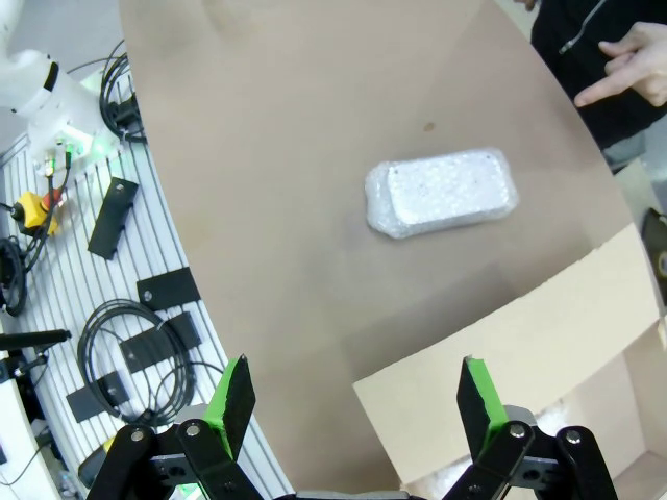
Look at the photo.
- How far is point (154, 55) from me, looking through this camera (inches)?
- 19.9 inches
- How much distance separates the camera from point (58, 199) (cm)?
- 59.7 centimeters
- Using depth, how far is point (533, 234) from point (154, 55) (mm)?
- 630 millimeters
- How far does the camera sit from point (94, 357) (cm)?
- 59.8 centimeters
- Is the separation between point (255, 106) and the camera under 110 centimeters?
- yes
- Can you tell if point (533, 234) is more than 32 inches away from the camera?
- no
